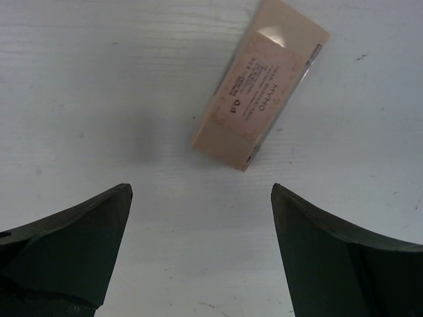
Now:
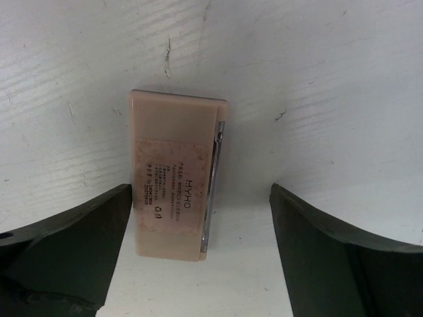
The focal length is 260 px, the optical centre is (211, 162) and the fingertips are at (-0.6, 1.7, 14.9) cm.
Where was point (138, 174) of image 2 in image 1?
[240, 63]
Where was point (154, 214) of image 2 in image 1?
[230, 107]
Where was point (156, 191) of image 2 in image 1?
[245, 85]
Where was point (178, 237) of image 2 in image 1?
[237, 137]
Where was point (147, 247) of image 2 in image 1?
[204, 141]
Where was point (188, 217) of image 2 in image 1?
[256, 120]
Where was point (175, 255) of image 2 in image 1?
[226, 157]
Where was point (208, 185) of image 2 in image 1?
[288, 95]
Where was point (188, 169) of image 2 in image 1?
[280, 74]
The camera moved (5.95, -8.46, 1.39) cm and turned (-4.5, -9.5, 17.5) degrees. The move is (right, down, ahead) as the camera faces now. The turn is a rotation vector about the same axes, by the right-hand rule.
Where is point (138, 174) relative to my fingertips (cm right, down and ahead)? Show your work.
Same point in image 1: (240, 63)
Lens distortion: small
With the camera's turn undone = (240, 63) rotated by (4.5, 9.5, -17.5) degrees = (249, 25)
Shift in y = 25 - 174 = -149 px
Pixels from centre = 25 - 162 = -137 px
Depth = (focal length * move down - pixels from centre * move ahead) / shift = (260 * (-8.46) - (-137) * 1.39) / (-149) = (-2199.6 - (-190.43)) / (-149) = -2009.17 / (-149) = 13.5 cm
Right of the camera = (x - centre x) * depth / focal length = (138 - 211) * 13.5 / 260 = -3.8 cm
Down from the camera = (y - centre y) * depth / focal length = (174 - 162) * 13.5 / 260 = 0.6 cm
From the fingertips = (right, down, depth) - fingertips = (-3.8, 0.6, 13.5) - (-0.6, 1.7, 14.9) = (-3.2, -1.1, -1.4) cm
Is that point where the fingertips would close? maybe
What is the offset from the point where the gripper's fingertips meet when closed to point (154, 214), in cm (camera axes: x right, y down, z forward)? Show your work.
Same point in image 1: (230, 107)
Lens distortion: small
With the camera's turn undone = (230, 107) rotated by (4.5, 9.5, -17.5) degrees = (253, 74)
Shift in y = 74 - 214 = -140 px
Pixels from centre = 74 - 162 = -88 px
Depth = (focal length * move down - pixels from centre * move ahead) / shift = (260 * (-8.46) - (-88) * 1.39) / (-140) = (-2199.6 - (-122.32)) / (-140) = -2077.28 / (-140) = 14.8 cm
Right of the camera = (x - centre x) * depth / focal length = (154 - 211) * 14.8 / 260 = -3.2 cm
Down from the camera = (y - centre y) * depth / focal length = (214 - 162) * 14.8 / 260 = 3.0 cm
From the fingertips = (right, down, depth) - fingertips = (-3.2, 3.0, 14.8) - (-0.6, 1.7, 14.9) = (-2.6, 1.3, -0.1) cm
Is that point where the fingertips would close? maybe
